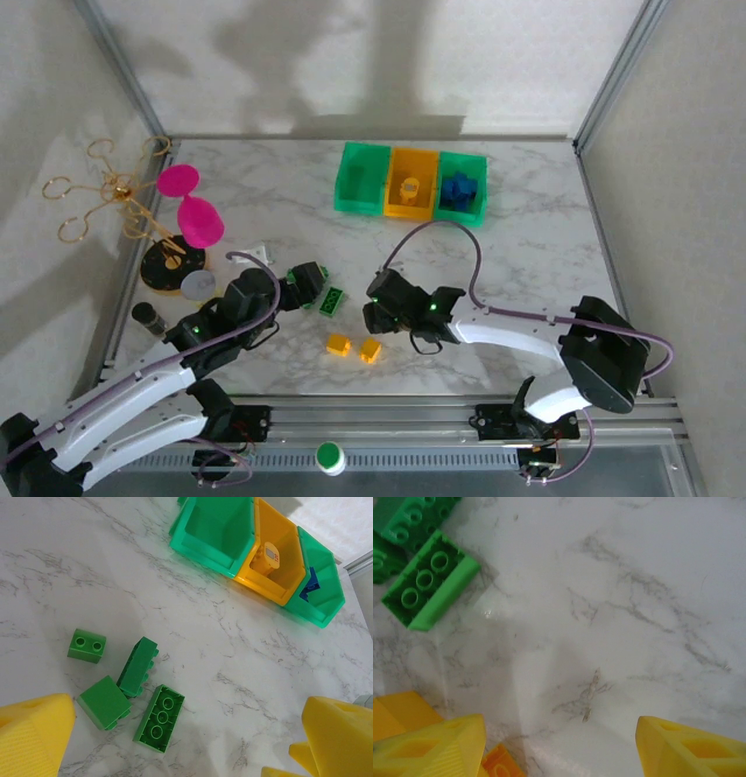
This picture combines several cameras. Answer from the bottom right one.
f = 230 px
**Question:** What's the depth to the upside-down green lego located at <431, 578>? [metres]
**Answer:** ~0.158 m

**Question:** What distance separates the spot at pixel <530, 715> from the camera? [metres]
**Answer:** ~0.155 m

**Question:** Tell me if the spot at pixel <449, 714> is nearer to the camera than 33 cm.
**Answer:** yes

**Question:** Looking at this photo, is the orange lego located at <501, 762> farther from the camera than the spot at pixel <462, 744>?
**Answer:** yes

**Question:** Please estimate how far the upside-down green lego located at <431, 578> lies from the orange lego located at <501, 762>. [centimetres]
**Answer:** ~13.2 cm

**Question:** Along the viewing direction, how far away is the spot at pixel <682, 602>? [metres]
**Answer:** ~0.146 m

